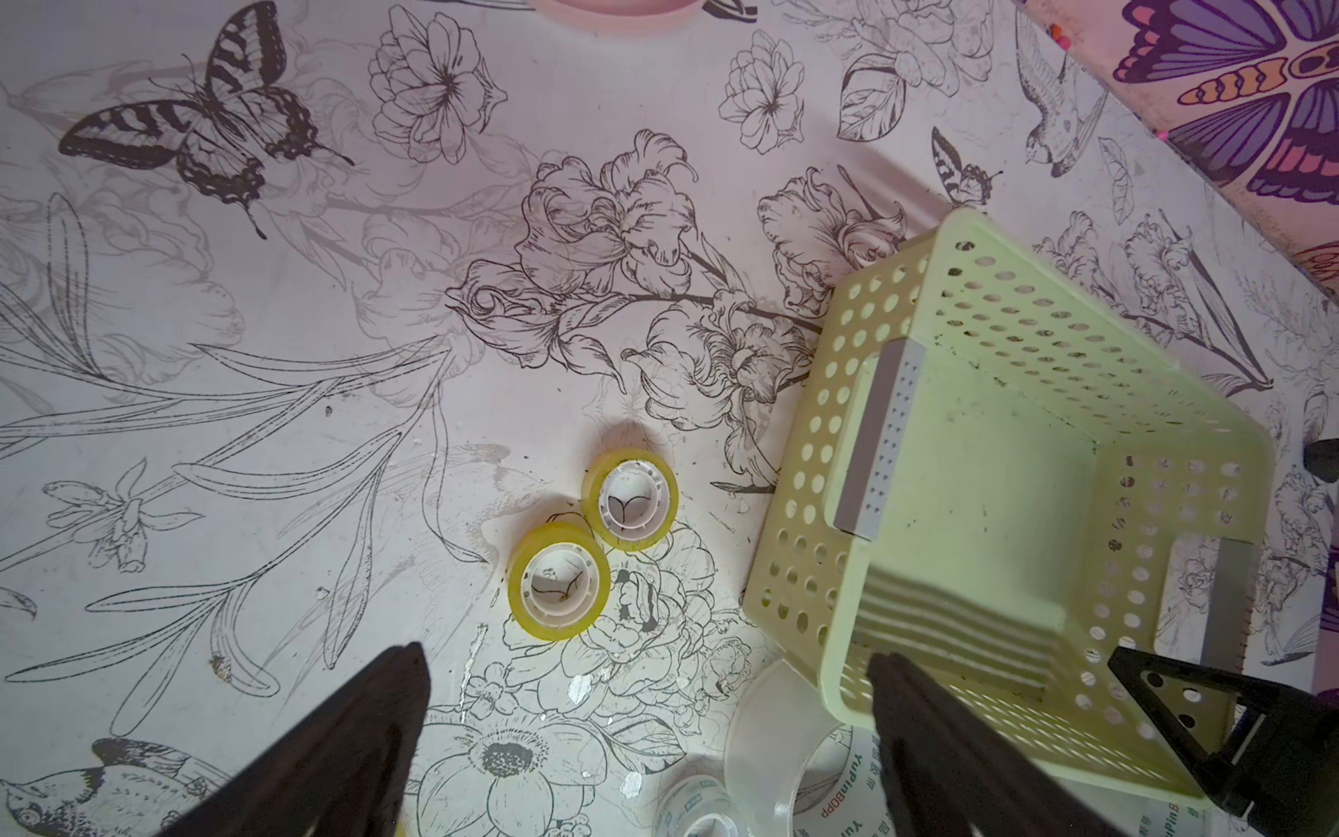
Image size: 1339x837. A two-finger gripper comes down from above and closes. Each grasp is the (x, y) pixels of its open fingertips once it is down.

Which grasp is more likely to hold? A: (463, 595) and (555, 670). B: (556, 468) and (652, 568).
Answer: B

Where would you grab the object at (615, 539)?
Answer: [[561, 485], [640, 564]]

